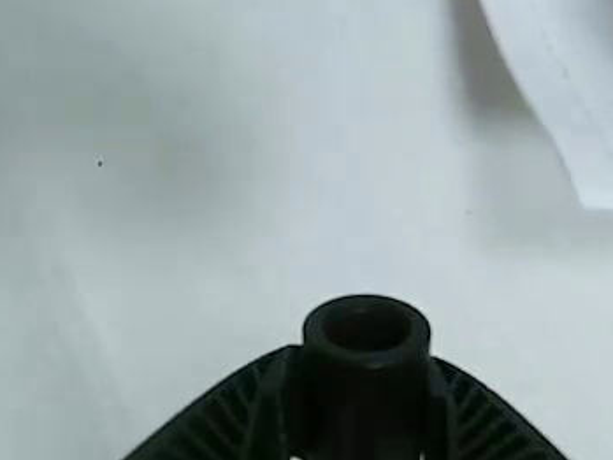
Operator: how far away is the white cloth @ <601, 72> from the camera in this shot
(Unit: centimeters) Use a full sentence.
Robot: The distance from the camera to the white cloth @ <601, 72> is 17.1 centimeters.
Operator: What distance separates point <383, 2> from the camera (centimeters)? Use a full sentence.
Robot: Looking through the camera, point <383, 2> is about 17.7 centimeters away.
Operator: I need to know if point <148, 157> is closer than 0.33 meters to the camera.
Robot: yes
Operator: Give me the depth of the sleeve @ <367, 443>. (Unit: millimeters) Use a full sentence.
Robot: The sleeve @ <367, 443> sits 130 millimeters from the camera.
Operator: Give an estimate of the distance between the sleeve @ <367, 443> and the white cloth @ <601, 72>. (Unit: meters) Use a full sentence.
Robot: The estimated distance from the white cloth @ <601, 72> to the sleeve @ <367, 443> is 0.098 meters.
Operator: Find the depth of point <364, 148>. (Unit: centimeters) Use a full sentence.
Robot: The camera is separated from point <364, 148> by 18.7 centimeters.
